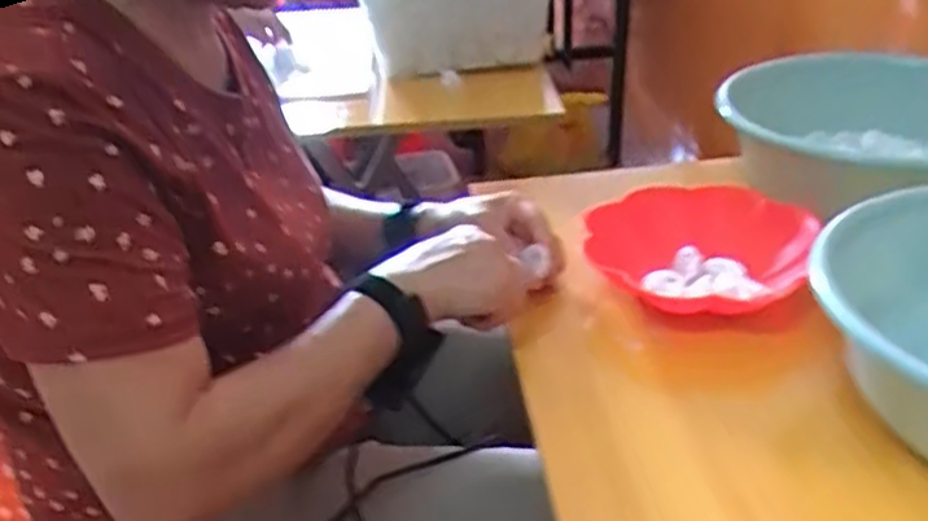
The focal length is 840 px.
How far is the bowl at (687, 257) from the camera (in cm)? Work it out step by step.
Edges: (584, 240), (815, 240)
Real size ≈ 20.5 cm
Size in the image = 815 - 584 = 231 px
Depth = focal length · real size / size in the image = 840 · 20.5 / 231 = 74.5 cm
